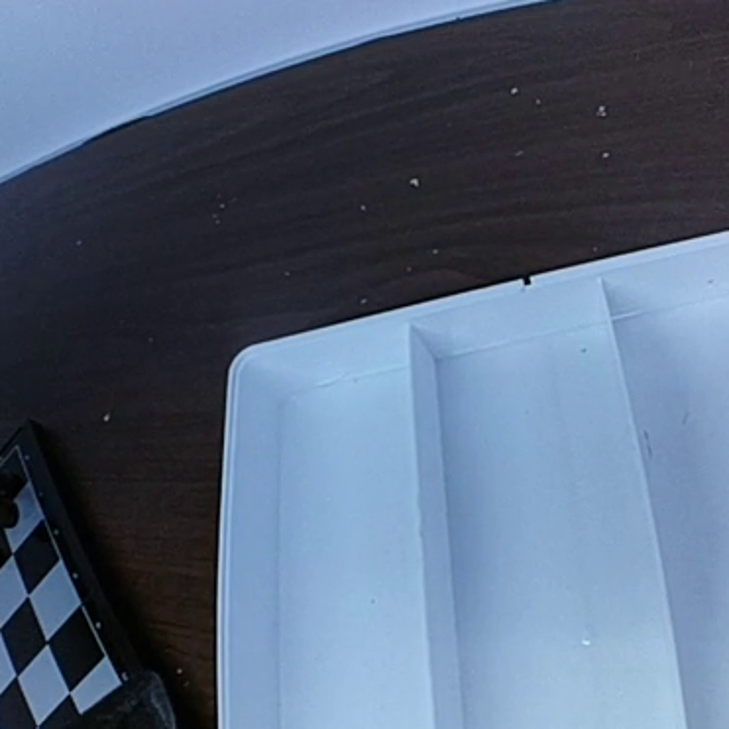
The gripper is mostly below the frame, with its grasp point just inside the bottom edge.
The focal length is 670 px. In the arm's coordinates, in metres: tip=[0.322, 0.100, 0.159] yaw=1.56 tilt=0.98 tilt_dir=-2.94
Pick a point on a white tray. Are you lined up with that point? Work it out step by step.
White tray: at (228, 549)
Spot straight below the gripper: (584, 716)
Gap right in the image ≈ -0.128 m
Gap up in the image ≈ 0.065 m
Image right, in the arm's axes = (cos(yaw), sin(yaw)) = (cos(1.56), sin(1.56)) = (0.011, 1.000)
Image up, in the arm's axes = (-sin(yaw), cos(yaw)) = (-1.000, 0.011)
Move = gap right × image right + gap up × image up = -0.128 × (0.011, 1.000) + 0.065 × (-1.000, 0.011) = (-0.066, -0.127) m
New position = tip + move = (0.322, 0.100) + (-0.066, -0.127) = (0.256, -0.027) m
Length of the move = √((-0.066)² + (-0.127)²) = 0.143 m
Lined up (within 0.02 m)? 0.143 ≥ 0.02, so no
